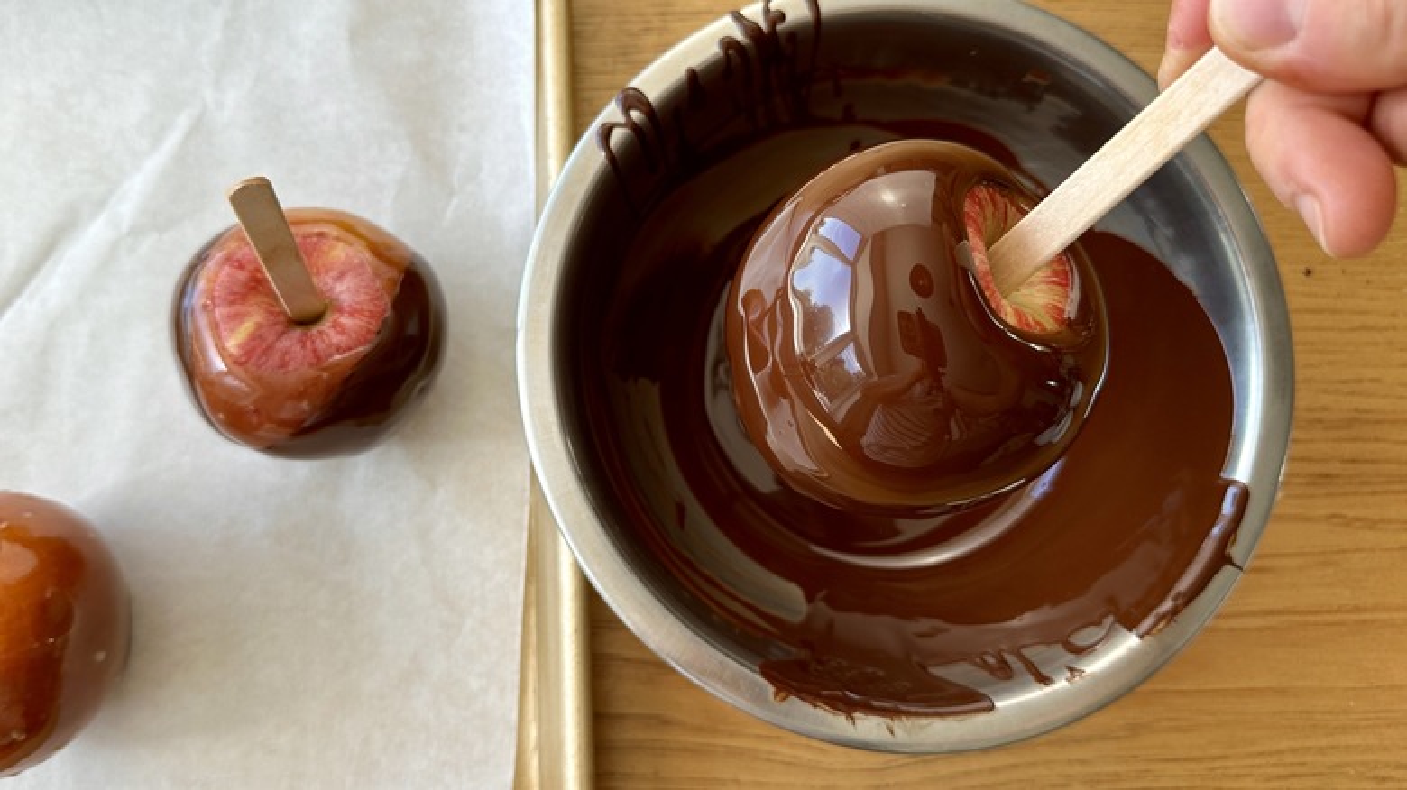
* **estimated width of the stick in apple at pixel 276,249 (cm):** 0.9
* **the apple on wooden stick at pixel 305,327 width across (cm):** 6.7
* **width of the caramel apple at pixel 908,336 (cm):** 8.0
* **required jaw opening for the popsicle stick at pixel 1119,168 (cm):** 1.0
